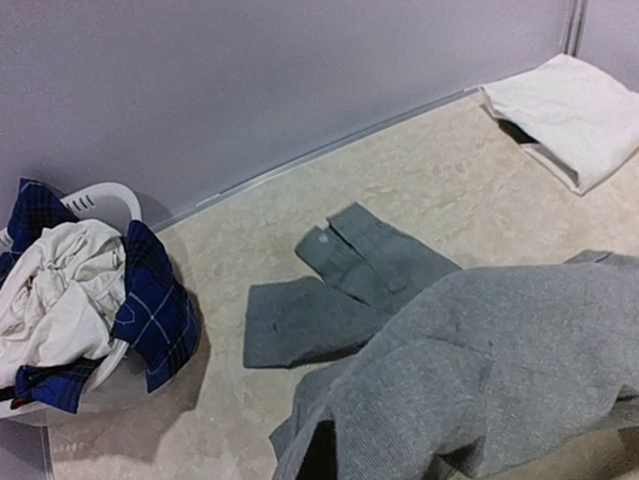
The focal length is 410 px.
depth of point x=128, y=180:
574 millimetres
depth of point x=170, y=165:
589 millimetres
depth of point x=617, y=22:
563 millimetres
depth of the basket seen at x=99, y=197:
491 millimetres
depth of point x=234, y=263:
564 millimetres
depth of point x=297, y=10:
485 millimetres
